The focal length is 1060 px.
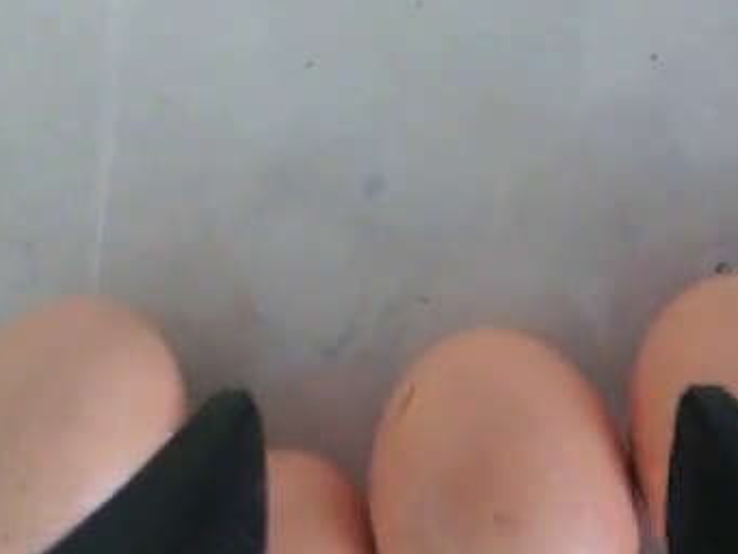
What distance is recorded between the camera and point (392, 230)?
7.74 inches

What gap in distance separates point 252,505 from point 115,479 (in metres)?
0.061

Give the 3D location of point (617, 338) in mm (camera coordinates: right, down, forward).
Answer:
(46, 11, 195)

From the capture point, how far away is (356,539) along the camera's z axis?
0.560 ft

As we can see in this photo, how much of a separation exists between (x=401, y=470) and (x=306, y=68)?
0.074 metres

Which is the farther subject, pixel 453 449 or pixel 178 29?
pixel 178 29

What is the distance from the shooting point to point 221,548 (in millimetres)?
107

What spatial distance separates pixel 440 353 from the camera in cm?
16.5

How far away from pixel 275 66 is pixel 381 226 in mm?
35

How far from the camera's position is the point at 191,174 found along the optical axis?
20.0cm

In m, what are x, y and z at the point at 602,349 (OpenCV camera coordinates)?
(0.043, 0.014, 0.196)

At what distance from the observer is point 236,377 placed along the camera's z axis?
0.680 ft

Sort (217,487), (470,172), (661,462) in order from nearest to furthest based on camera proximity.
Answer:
(217,487) → (661,462) → (470,172)

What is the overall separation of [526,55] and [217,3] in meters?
0.056

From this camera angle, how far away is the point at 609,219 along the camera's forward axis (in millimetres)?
190

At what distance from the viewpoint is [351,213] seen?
197 millimetres

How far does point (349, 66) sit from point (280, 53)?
0.042ft

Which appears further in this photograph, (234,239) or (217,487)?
(234,239)

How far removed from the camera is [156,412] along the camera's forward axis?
0.176 metres

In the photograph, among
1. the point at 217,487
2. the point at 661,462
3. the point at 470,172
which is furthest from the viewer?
the point at 470,172

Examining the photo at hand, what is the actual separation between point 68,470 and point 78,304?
0.028 metres

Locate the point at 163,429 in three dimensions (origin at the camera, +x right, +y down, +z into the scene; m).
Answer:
(-0.032, 0.024, 0.176)
